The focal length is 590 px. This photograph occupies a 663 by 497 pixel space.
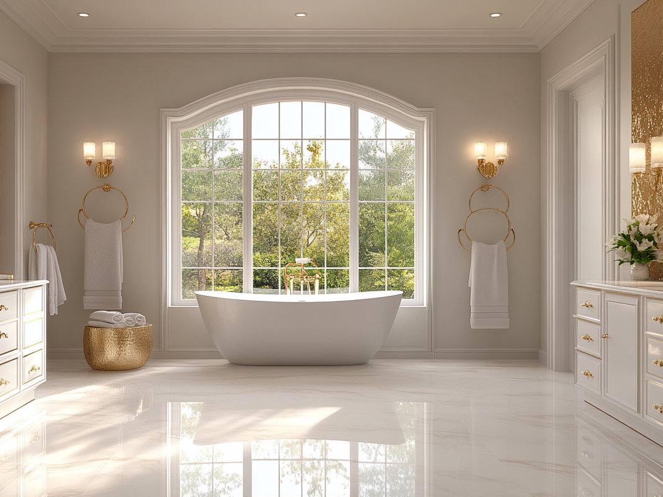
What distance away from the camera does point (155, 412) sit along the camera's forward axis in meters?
3.41

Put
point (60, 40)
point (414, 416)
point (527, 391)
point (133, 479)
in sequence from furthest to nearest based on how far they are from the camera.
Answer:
point (60, 40)
point (527, 391)
point (414, 416)
point (133, 479)

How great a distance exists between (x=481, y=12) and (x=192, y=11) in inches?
88.7

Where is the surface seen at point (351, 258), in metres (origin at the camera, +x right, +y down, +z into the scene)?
(0.17, 0.09, 5.29)

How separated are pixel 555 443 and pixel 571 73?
2.90m

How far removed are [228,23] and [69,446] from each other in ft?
11.4

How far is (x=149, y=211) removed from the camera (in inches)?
200

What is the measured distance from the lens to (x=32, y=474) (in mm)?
2421

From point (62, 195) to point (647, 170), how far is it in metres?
4.43

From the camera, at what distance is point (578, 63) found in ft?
14.6

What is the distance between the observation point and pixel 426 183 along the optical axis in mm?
5251

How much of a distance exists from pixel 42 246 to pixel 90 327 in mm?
747

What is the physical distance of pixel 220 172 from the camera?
17.2ft

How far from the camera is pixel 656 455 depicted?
2.80 metres

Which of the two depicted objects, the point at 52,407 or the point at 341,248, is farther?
the point at 341,248

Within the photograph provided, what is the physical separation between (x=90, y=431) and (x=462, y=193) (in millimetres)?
3528

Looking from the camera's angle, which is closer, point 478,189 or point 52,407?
point 52,407

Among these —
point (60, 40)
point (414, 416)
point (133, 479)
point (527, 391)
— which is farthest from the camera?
point (60, 40)

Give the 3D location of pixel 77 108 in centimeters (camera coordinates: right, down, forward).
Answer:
(-220, -121, 507)

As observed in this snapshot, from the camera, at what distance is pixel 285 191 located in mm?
5280

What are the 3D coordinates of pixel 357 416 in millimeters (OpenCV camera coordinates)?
(148, 950, 3359)

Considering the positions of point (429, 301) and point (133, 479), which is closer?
point (133, 479)

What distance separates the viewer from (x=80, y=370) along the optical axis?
464cm
